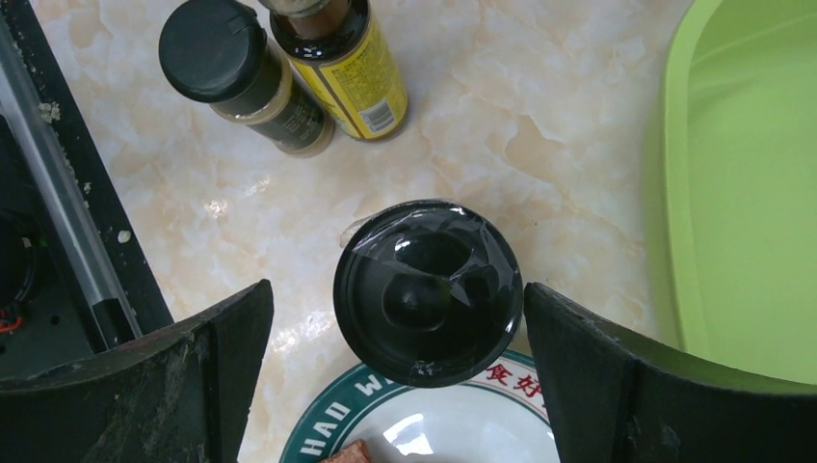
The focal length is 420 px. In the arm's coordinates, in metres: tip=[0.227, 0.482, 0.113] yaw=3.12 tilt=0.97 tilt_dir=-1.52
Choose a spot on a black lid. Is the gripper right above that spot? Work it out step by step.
Black lid: pixel (427, 277)
Going straight down, the gripper lands at: (397, 291)
Offset right in the picture ≈ 0.011 m
Offset up in the picture ≈ 0.005 m
Picture right, in the arm's axes = (cos(yaw), sin(yaw)) = (cos(3.12), sin(3.12)) = (-1.000, 0.022)
Picture up, in the arm's axes = (-sin(yaw), cos(yaw)) = (-0.022, -1.000)
Move = offset right × picture right + offset up × picture up = 0.011 × (-1.000, 0.022) + 0.005 × (-0.022, -1.000) = (-0.011, -0.005) m
Goal = tip + move = (0.227, 0.482) + (-0.011, -0.005) = (0.216, 0.477) m
Length of the move = √((-0.011)² + (-0.005)²) = 0.012 m
Lined up (within 0.02 m)? 0.012 < 0.02, so yes
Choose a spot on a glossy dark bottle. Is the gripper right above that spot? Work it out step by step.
Glossy dark bottle: pixel (328, 33)
Going straight down, the gripper lands at: (397, 291)
Offset right in the picture ≈ -0.023 m
Offset up in the picture ≈ 0.088 m
Picture right, in the arm's axes = (cos(yaw), sin(yaw)) = (cos(3.12), sin(3.12)) = (-1.000, 0.022)
Picture up, in the arm's axes = (-sin(yaw), cos(yaw)) = (-0.022, -1.000)
Move = offset right × picture right + offset up × picture up = -0.023 × (-1.000, 0.022) + 0.088 × (-0.022, -1.000) = (0.021, -0.089) m
Goal = tip + move = (0.227, 0.482) + (0.021, -0.089) = (0.248, 0.393) m
Length of the move = √(0.021² + (-0.089)²) = 0.091 m
Lined up (within 0.02 m)? 0.091 ≥ 0.02, so no
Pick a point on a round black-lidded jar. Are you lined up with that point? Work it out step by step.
Round black-lidded jar: pixel (225, 68)
Going straight down, the gripper lands at: (397, 291)
Offset right in the picture ≈ -0.063 m
Offset up in the picture ≈ 0.080 m
Picture right, in the arm's axes = (cos(yaw), sin(yaw)) = (cos(3.12), sin(3.12)) = (-1.000, 0.022)
Picture up, in the arm's axes = (-sin(yaw), cos(yaw)) = (-0.022, -1.000)
Move = offset right × picture right + offset up × picture up = -0.063 × (-1.000, 0.022) + 0.080 × (-0.022, -1.000) = (0.061, -0.081) m
Goal = tip + move = (0.227, 0.482) + (0.061, -0.081) = (0.288, 0.401) m
Length of the move = √(0.061² + (-0.081)²) = 0.101 m
Lined up (within 0.02 m)? 0.101 ≥ 0.02, so no
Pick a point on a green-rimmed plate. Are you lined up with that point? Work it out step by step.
Green-rimmed plate: pixel (475, 422)
Going straight down, the gripper lands at: (397, 291)
Offset right in the picture ≈ 0.034 m
Offset up in the picture ≈ -0.077 m
Picture right, in the arm's axes = (cos(yaw), sin(yaw)) = (cos(3.12), sin(3.12)) = (-1.000, 0.022)
Picture up, in the arm's axes = (-sin(yaw), cos(yaw)) = (-0.022, -1.000)
Move = offset right × picture right + offset up × picture up = 0.034 × (-1.000, 0.022) + (-0.077) × (-0.022, -1.000) = (-0.032, 0.078) m
Goal = tip + move = (0.227, 0.482) + (-0.032, 0.078) = (0.195, 0.560) m
Length of the move = √((-0.032)² + 0.078²) = 0.084 m
Lined up (within 0.02 m)? 0.084 ≥ 0.02, so no
